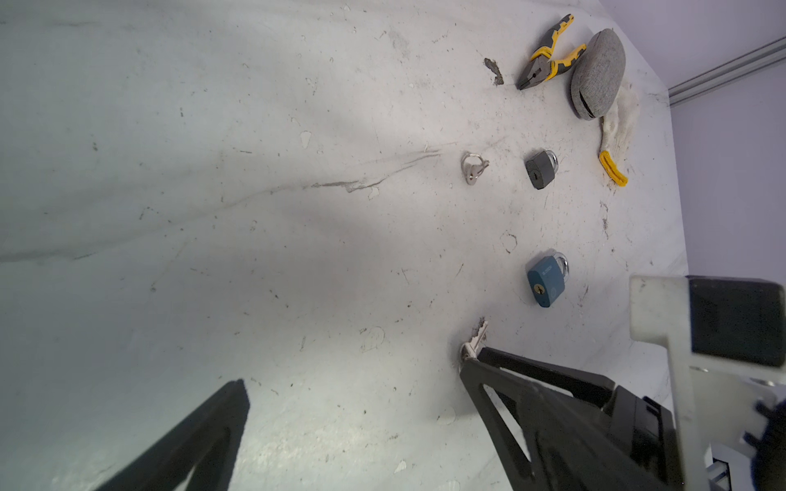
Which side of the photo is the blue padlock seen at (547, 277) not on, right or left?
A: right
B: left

B

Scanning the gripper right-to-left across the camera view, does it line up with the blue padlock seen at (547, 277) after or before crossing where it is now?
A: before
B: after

A

